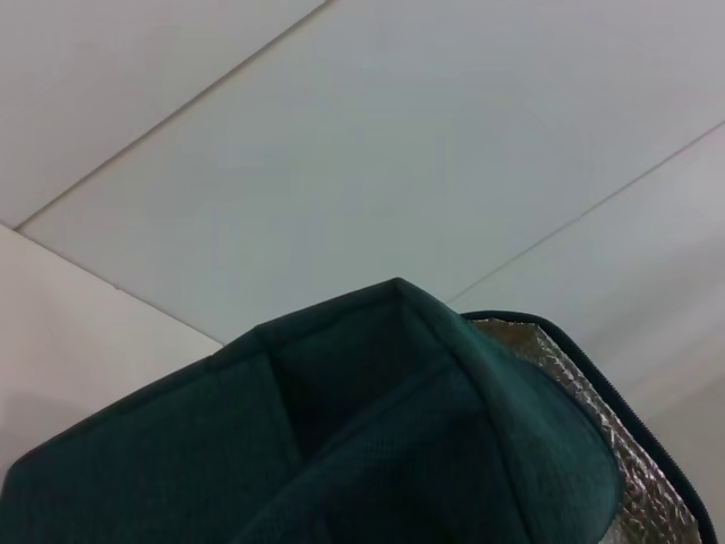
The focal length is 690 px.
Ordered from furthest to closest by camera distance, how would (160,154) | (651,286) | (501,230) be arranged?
(651,286) > (501,230) > (160,154)

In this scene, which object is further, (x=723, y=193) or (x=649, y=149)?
(x=723, y=193)

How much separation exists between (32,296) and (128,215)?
77 mm

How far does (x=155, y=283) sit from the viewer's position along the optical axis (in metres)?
0.479

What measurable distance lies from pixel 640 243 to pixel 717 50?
0.915ft

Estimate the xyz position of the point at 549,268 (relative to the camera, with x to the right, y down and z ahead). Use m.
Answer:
(0.208, -0.008, 0.741)

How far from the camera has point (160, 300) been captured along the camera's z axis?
0.495 metres

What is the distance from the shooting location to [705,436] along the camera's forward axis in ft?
5.337

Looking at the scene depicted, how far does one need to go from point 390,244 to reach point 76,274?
247 millimetres

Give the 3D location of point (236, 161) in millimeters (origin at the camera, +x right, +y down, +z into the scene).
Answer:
(-73, -70, 423)

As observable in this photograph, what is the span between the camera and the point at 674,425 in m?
1.655

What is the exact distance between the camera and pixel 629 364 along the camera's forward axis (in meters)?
1.181

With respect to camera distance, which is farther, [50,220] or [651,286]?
[651,286]

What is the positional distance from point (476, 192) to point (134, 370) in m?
0.302

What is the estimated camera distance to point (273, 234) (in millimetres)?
493

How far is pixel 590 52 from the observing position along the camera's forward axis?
19.36 inches

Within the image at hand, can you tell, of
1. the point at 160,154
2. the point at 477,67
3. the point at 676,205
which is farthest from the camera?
the point at 676,205

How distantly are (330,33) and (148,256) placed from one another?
7.35 inches

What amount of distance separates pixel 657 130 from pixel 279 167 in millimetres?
366

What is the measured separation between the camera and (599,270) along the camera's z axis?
80.7cm

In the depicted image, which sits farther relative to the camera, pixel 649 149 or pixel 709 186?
pixel 709 186

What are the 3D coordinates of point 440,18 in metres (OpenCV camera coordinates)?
(0.050, -0.151, 0.408)

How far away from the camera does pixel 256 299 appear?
54.7 cm
